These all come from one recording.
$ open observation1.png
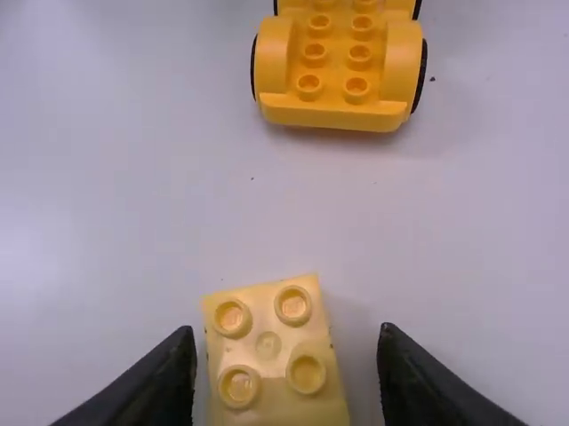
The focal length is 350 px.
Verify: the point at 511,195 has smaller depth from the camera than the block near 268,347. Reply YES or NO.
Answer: NO.
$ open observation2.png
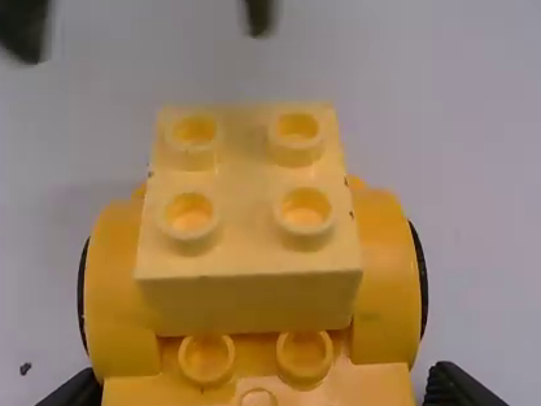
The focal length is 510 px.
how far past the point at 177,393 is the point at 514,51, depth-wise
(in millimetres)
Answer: 82 millimeters.
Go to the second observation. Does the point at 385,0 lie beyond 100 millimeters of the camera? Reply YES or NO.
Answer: YES.
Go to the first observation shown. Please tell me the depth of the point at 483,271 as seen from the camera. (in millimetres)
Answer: 110 millimeters.
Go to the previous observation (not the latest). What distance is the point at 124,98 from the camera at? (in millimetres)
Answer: 158 millimeters.
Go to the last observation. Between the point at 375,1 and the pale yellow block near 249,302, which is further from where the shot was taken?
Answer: The point at 375,1.
